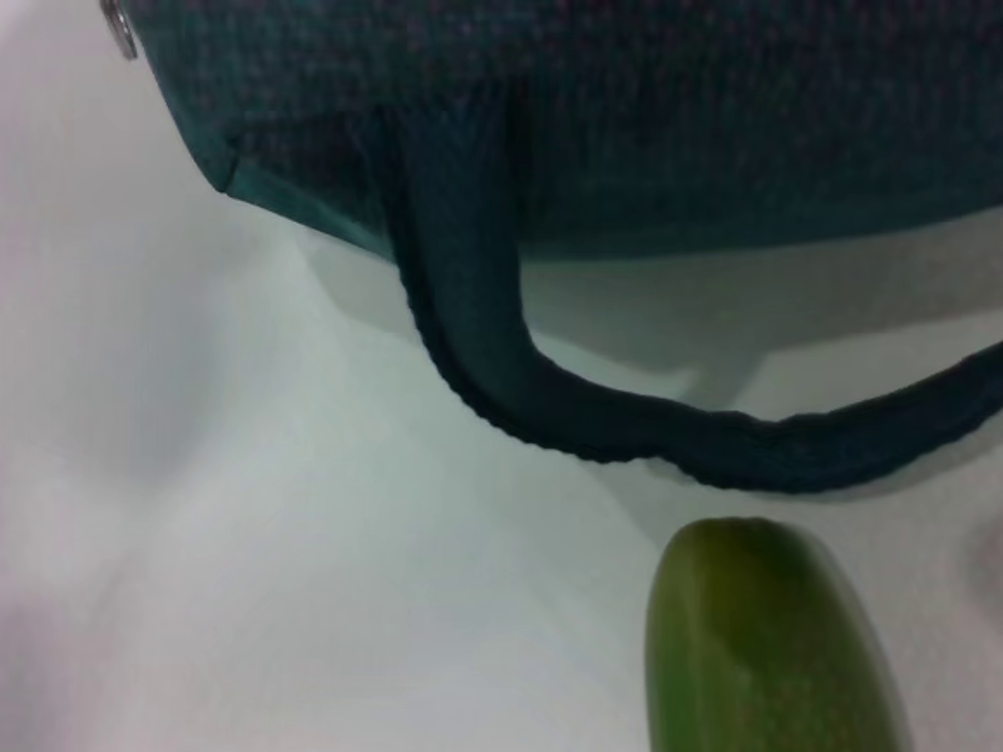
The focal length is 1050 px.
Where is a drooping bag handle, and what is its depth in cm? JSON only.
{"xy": [870, 432], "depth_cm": 21.2}
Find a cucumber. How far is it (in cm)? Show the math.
Pixel: (778, 735)
Opposite edges: (647, 675), (887, 675)
Apparent span = 887 - 647 = 240 px
Physical span ≈ 4.7 cm
Distance = focal length * physical span / apparent span = 1050 * 4.7 / 240 = 20.6 cm
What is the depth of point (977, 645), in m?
0.22
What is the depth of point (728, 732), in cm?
19.3
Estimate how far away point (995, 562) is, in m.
0.22
